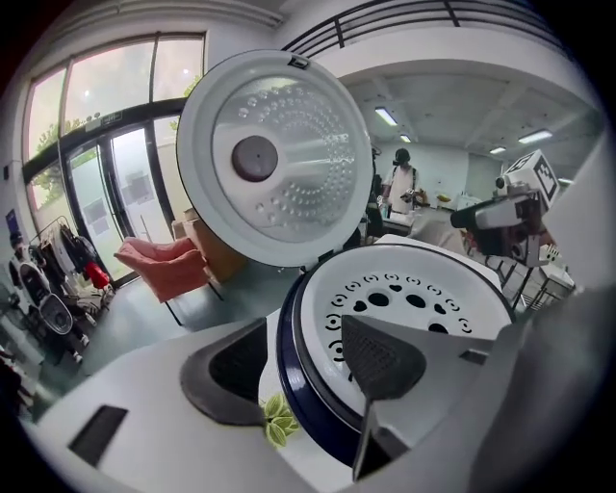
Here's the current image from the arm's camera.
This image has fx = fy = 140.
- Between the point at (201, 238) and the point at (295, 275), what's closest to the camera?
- the point at (201, 238)
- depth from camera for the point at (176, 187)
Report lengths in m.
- 1.82 m
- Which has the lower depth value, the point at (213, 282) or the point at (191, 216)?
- the point at (191, 216)
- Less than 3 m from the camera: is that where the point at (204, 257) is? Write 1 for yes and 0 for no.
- 1
